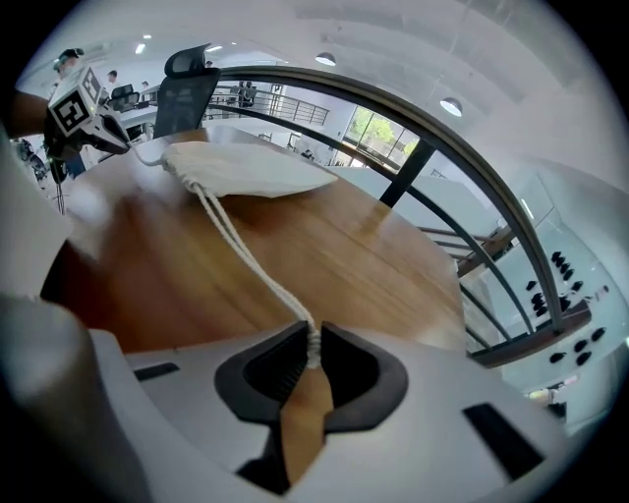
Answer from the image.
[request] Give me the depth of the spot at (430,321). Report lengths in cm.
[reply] 18.1 cm.
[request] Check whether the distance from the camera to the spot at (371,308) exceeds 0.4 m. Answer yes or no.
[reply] No.
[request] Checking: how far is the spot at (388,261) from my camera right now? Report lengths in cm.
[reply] 23.1 cm.
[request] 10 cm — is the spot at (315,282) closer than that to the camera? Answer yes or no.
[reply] No.
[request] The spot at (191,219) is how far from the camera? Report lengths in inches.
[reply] 6.4 in.
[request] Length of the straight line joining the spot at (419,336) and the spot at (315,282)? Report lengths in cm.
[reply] 16.6 cm.
